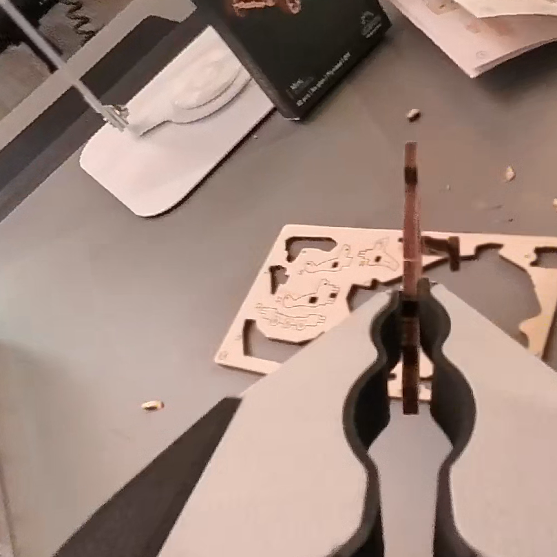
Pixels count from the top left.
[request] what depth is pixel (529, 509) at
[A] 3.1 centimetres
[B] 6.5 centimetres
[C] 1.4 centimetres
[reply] B
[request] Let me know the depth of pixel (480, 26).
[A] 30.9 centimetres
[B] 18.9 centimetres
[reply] A
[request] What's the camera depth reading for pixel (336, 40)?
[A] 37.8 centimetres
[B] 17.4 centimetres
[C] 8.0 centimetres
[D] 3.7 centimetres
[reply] A
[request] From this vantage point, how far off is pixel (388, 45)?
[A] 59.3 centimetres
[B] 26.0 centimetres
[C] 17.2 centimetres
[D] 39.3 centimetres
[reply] D
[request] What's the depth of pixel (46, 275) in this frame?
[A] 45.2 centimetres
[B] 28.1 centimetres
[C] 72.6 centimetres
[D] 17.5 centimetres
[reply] A
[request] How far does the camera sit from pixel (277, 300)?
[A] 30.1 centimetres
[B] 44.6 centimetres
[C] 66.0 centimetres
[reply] A
